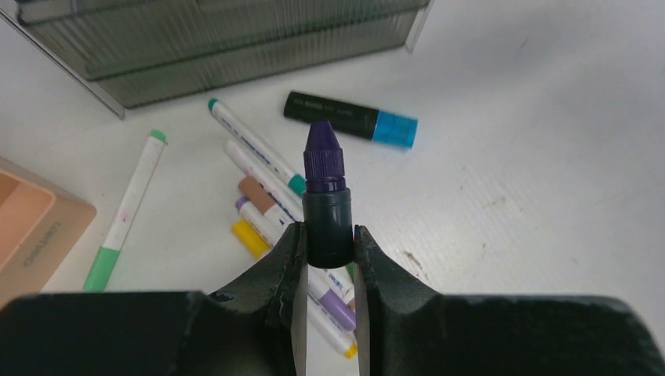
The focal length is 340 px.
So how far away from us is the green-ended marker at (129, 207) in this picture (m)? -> approx. 0.242 meters
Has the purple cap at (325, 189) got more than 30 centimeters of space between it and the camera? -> no
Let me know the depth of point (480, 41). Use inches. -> approx. 12.0 inches
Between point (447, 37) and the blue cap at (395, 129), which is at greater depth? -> point (447, 37)
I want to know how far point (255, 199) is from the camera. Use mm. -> approx. 245 millimeters
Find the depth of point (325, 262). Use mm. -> approx. 127 millimeters
